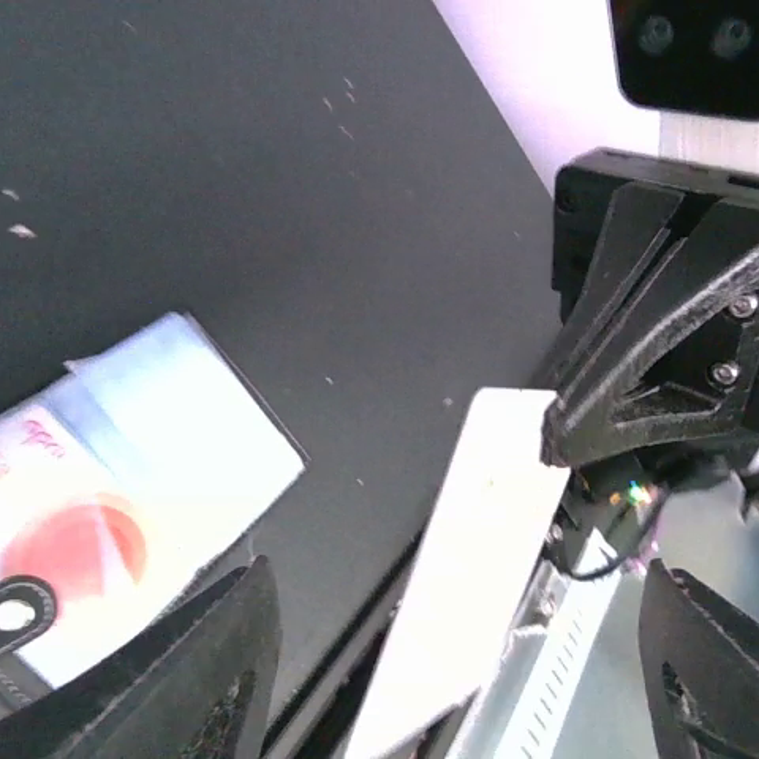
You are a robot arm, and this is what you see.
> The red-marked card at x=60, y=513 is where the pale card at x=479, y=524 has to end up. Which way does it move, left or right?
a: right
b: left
b
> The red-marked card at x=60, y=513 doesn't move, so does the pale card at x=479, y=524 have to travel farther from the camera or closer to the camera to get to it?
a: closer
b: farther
b
